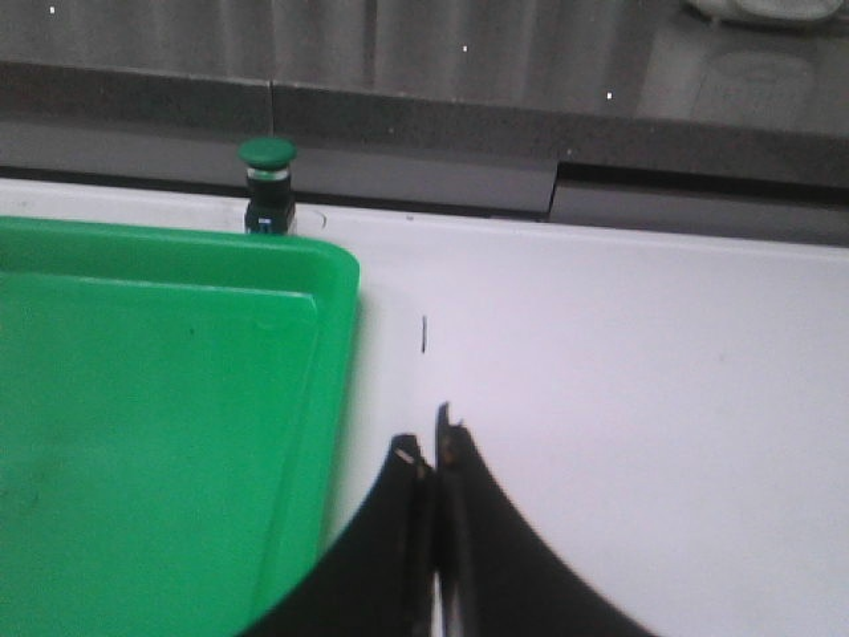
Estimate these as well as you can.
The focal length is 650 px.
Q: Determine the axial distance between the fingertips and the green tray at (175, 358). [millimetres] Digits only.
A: 226
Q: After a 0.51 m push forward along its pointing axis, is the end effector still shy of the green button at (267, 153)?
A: nope
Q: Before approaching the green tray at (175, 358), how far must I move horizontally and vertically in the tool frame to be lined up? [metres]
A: left by 0.138, down by 0.084
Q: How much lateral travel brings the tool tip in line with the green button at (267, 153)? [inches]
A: left by 4.1
